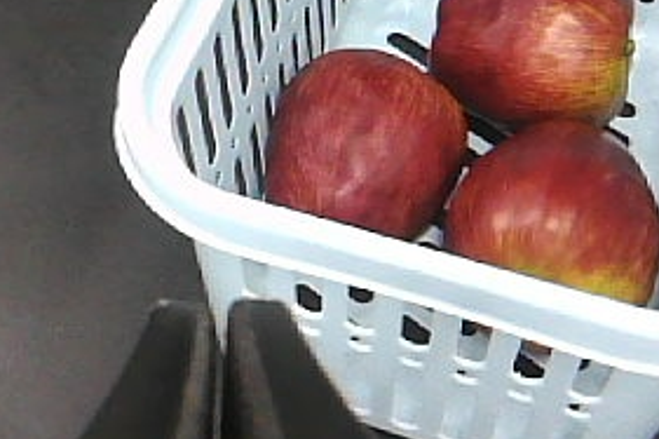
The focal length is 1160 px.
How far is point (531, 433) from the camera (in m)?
0.346
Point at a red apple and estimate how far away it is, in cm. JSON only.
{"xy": [369, 134], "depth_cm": 39.6}
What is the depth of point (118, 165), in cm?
48.8
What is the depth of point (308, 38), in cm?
45.8
